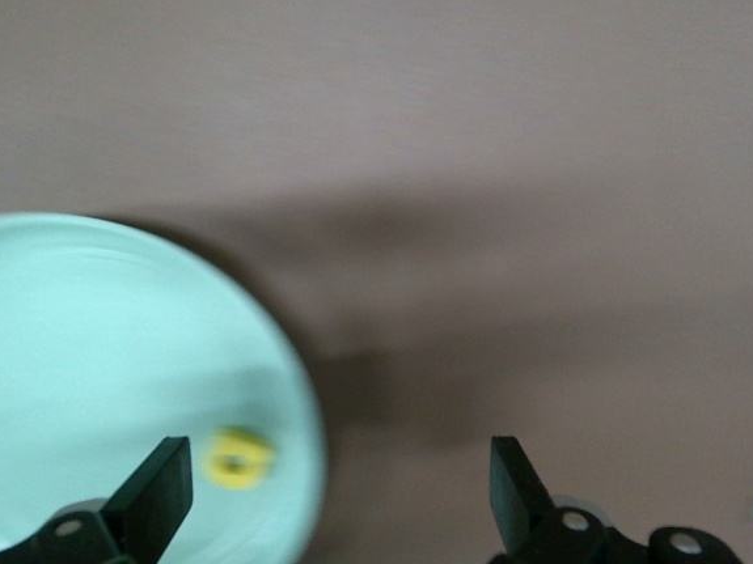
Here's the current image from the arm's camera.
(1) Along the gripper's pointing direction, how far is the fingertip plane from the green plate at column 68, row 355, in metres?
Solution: Around 0.055 metres.
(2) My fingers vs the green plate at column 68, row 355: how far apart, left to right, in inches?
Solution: Left 4.8 inches.
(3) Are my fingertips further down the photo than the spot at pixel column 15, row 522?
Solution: No.
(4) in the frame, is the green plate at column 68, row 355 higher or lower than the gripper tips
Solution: Higher.
